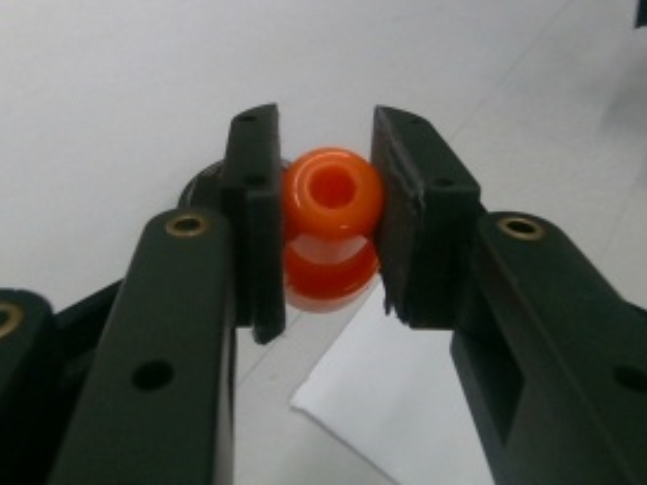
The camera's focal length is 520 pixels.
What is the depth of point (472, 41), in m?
0.352
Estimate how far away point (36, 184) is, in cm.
24.2
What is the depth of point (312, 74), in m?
0.314
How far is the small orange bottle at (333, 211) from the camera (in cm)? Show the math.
Real size ≈ 3.3 cm
Opposite edges: (333, 148), (333, 307)
Size in pixels = 307 − 148 = 159 px
Depth = focal length × real size / size in pixels = 520 × 3.3 / 159 = 10.8 cm
